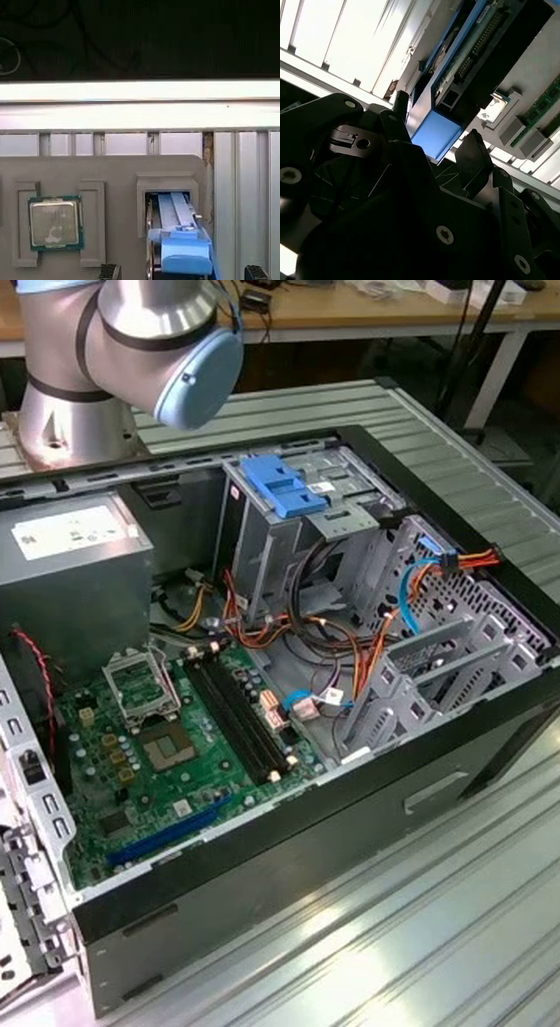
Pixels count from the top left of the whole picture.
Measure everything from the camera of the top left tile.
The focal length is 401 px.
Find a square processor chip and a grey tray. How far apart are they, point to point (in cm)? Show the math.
Square processor chip: pixel (56, 225), depth ≈ 27.0 cm
Grey tray: pixel (98, 174), depth ≈ 28.1 cm
Difference across the image ≈ 4.3 cm
Depth difference = 28.1 - 27.0 = 1.1 cm
Straight-line distance = √(difference across the image² + depth difference²) = √(4.3² + 1.1²) = 4.4 cm
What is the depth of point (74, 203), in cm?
27.0
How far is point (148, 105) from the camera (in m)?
0.29
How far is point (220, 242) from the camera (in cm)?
28.5
